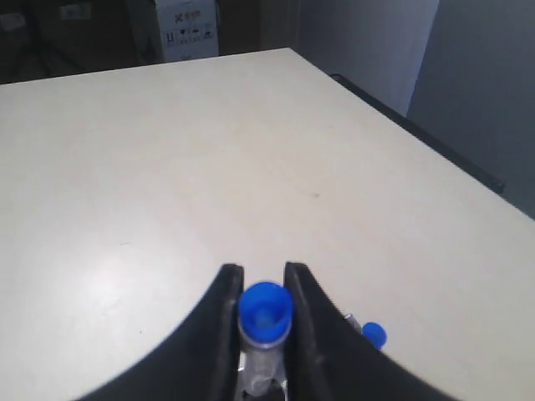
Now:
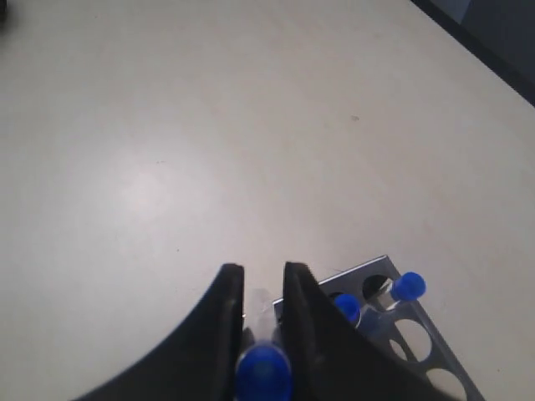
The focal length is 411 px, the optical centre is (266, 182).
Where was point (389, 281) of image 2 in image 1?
hidden
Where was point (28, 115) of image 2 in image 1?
out of view
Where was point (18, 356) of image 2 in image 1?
out of view
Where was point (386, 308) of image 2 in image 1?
hidden
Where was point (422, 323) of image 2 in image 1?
hidden
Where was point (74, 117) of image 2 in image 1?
[23, 205]
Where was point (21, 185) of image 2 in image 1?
out of view
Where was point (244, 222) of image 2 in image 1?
hidden
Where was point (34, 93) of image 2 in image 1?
out of view
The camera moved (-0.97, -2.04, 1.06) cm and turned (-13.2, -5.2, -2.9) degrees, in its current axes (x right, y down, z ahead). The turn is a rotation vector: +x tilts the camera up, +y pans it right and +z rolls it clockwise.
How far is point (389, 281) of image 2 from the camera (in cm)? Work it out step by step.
In image 1: hidden, so can't triangulate
Depth: about 22.0 cm
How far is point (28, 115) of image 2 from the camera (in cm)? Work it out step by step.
In image 1: out of view, so can't triangulate
Depth: about 41.6 cm
